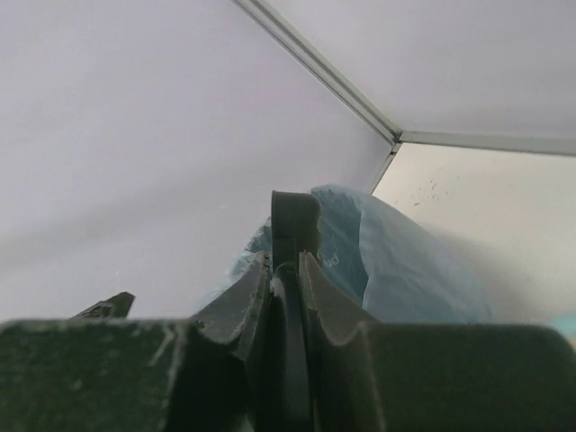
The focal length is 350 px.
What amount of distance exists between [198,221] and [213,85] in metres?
0.252

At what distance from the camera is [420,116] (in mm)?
669

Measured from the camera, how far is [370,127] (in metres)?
0.784

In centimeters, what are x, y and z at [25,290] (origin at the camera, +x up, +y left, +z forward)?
(-12.0, 44.0, 57.7)

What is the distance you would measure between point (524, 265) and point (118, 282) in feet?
2.114

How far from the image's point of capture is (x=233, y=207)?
698 millimetres

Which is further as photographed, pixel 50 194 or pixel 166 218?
pixel 166 218

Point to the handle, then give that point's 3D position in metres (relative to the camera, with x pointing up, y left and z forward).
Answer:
[293,216], at (0.001, -0.002, 0.181)

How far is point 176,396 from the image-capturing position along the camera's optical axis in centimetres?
3.6

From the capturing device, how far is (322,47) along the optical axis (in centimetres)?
63.3

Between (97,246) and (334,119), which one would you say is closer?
(97,246)

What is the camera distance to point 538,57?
15.32 inches

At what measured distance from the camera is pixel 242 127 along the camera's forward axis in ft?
2.190

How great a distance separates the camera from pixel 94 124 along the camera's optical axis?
1.854 ft

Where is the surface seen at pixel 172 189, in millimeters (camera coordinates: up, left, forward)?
(53, 214, 640)

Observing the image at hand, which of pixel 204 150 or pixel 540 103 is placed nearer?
pixel 540 103

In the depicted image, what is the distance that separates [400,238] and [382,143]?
1.853ft

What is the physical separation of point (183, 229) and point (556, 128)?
0.618 m
